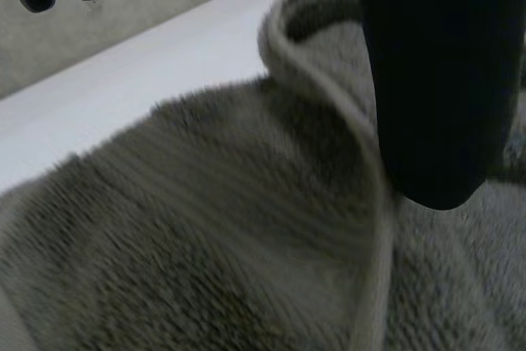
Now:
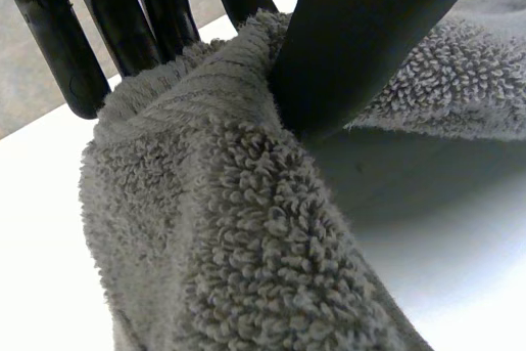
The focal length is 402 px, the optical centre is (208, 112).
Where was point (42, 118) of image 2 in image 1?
out of view
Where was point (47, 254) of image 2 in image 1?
out of view
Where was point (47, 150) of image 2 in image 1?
out of view
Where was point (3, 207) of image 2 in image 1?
out of view
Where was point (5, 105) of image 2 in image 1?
out of view
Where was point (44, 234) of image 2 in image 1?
out of view
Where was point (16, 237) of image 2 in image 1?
out of view
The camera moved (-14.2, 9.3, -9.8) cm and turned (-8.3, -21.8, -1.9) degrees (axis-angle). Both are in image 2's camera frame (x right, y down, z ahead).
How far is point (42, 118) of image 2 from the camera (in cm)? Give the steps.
Same point in image 1: out of view, so can't triangulate
Depth by eye ~ 67.2 cm
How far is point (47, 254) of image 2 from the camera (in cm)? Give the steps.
Same point in image 1: out of view, so can't triangulate
Depth by eye ~ 34.7 cm
